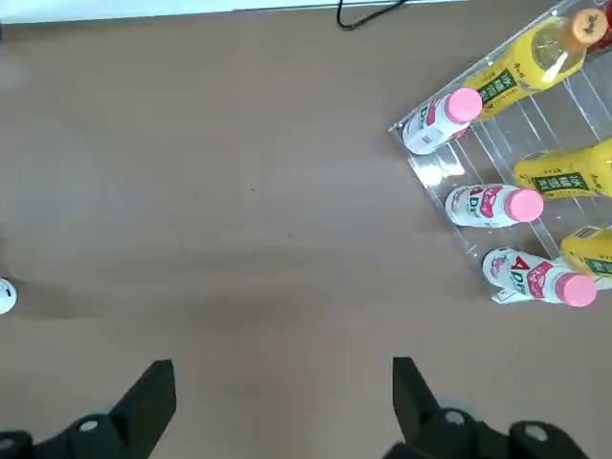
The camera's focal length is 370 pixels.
Q: The pink cap @ (464, 104) relative to the end effector axis, up/down, as seen from the wrist camera, in metres? Return JSON. Count down as positive.
A: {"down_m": -0.167}
Q: gripper to the pink cap @ (464, 104): go left or go right? Return JSON.
A: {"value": "right"}
Q: Moving forward 0.49 m along where it's aimed, does the hand stay short of the pink cap @ (464, 104)? Return JSON.
A: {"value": false}
